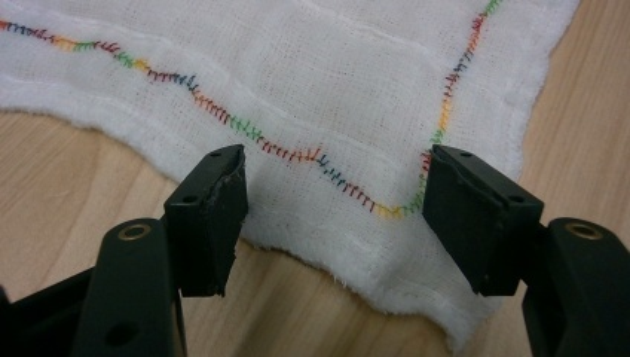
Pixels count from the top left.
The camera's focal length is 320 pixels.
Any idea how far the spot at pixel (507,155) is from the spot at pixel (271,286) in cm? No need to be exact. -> Around 9 cm
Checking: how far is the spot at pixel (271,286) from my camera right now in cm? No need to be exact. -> Around 10 cm
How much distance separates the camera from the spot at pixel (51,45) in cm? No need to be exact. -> Around 13 cm
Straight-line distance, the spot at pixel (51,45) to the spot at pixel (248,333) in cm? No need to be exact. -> Around 14 cm
